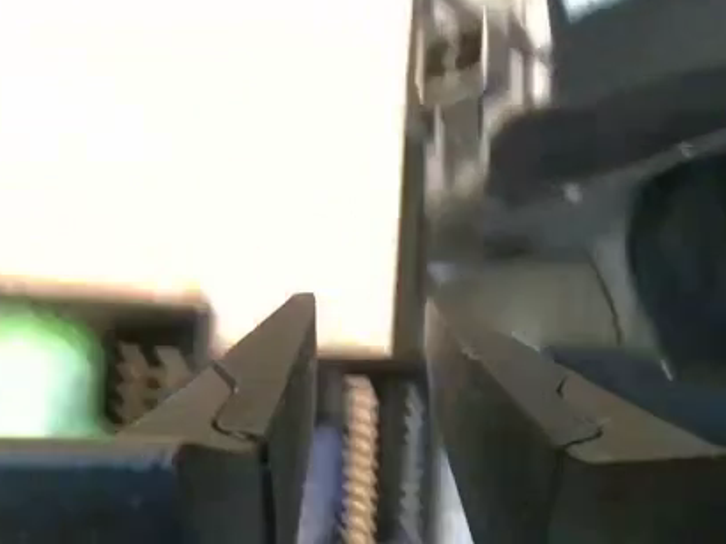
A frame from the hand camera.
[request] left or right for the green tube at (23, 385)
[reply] Left!
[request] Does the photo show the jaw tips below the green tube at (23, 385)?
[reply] No.
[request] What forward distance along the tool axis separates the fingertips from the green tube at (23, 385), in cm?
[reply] Roughly 4.1 cm ahead of the tips.
